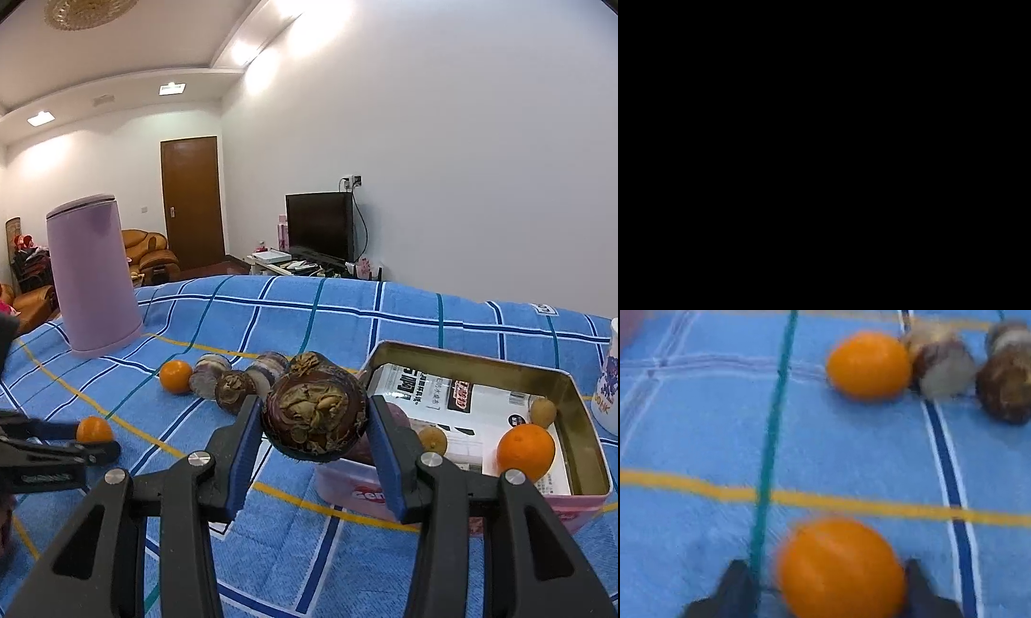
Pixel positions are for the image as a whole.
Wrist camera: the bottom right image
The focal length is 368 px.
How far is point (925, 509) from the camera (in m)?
0.15
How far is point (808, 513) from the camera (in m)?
0.14
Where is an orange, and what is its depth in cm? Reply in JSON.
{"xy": [842, 578], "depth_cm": 9.7}
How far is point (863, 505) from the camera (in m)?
0.15
